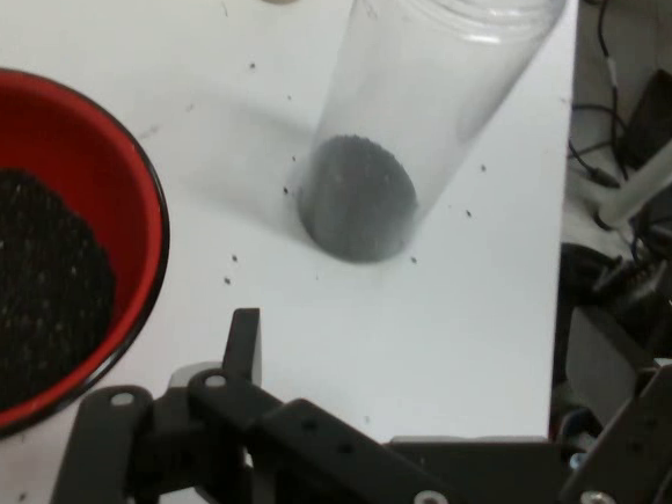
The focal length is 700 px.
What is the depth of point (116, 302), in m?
0.30
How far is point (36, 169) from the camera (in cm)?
32.3
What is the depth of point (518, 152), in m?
0.40
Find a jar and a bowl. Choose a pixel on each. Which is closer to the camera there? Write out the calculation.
Jar: at (416, 97), depth ≈ 23.7 cm
Bowl: at (146, 207), depth ≈ 28.0 cm
Compare the depths: 23.7 < 28.0
Closer to the camera: jar
